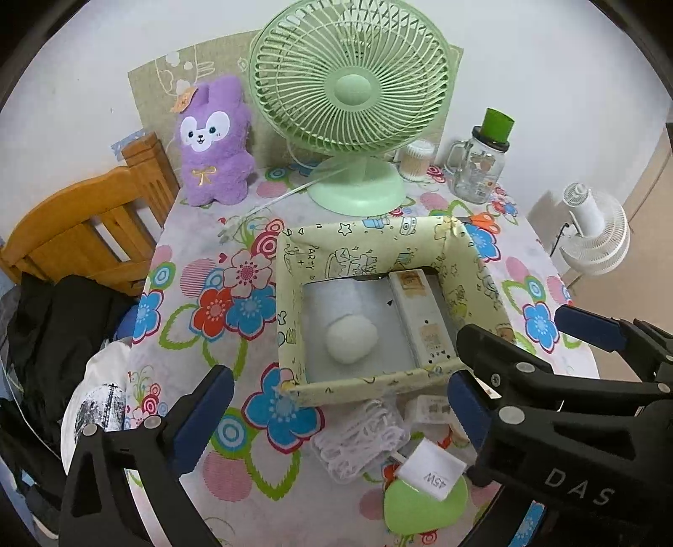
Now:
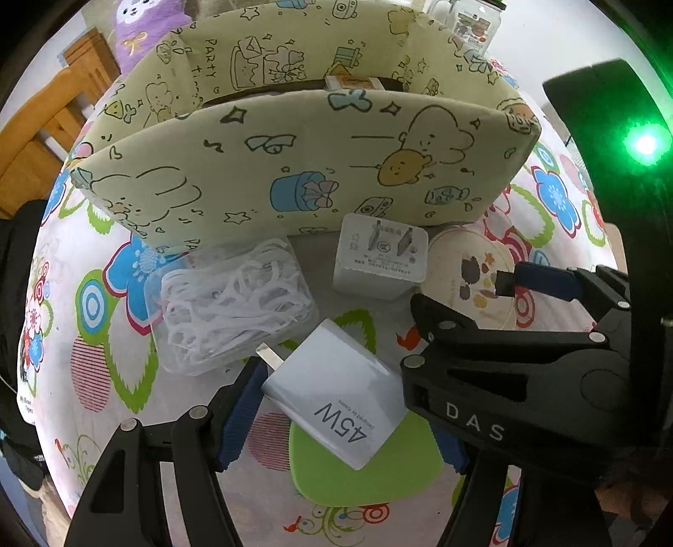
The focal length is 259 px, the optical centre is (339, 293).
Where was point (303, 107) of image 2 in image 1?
[418, 378]
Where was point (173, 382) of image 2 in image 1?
[311, 480]
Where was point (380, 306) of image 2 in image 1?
[428, 429]
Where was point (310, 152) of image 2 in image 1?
[413, 384]
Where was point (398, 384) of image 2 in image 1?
[442, 467]
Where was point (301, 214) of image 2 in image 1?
[394, 393]
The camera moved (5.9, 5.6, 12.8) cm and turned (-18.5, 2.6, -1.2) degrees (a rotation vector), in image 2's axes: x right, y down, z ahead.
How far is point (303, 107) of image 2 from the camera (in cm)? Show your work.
In image 1: (418, 378)
Lens distortion: too large to triangulate
Depth ≈ 5.8 cm
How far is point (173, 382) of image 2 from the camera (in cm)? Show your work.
In image 1: (311, 480)
Lens distortion: too large to triangulate
Depth ≈ 12.6 cm
